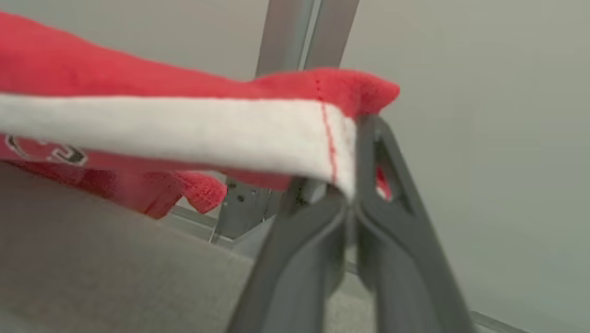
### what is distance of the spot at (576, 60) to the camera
approx. 41.6 cm

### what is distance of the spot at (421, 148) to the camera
approx. 50.8 cm

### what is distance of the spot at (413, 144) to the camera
approx. 50.9 cm

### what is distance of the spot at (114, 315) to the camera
approx. 20.1 cm

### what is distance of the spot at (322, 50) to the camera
approx. 47.4 cm

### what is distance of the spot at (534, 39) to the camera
approx. 41.5 cm

